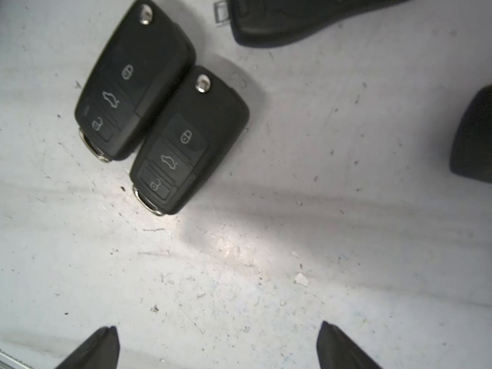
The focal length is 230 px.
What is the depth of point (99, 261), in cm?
15.1
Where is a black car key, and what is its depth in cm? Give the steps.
Position in the image: (147, 58)
Opposite edges: (97, 61), (162, 105)
Size in pixels = √((162 − 97)² + (105 − 61)²) = 78 px
Real size ≈ 3.3 cm
Distance from the camera = focal length × real size ÷ size in pixels = 230 × 3.3 ÷ 78 = 9.7 cm
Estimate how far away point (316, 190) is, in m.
0.118
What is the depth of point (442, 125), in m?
0.102
